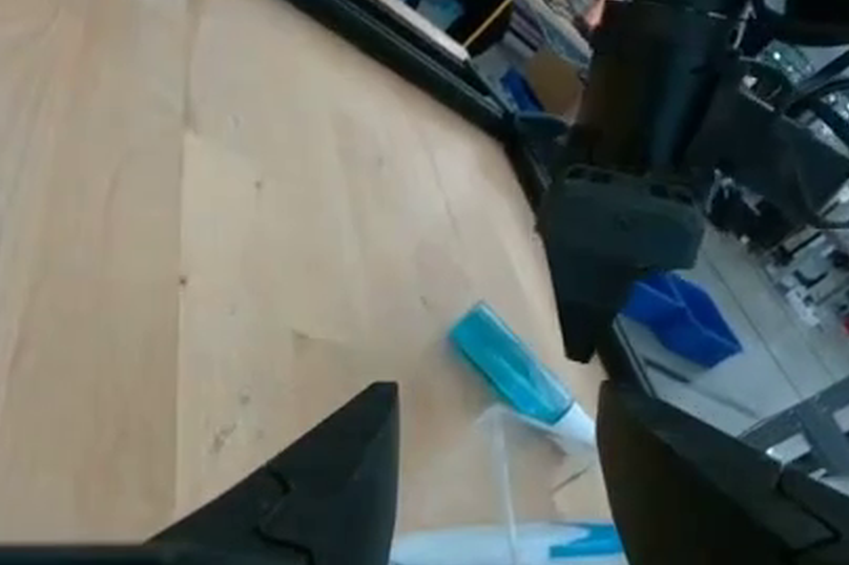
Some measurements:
Current distance from fingertips to the wrapped toothbrush located at (492, 549), in mm? -> About 102mm
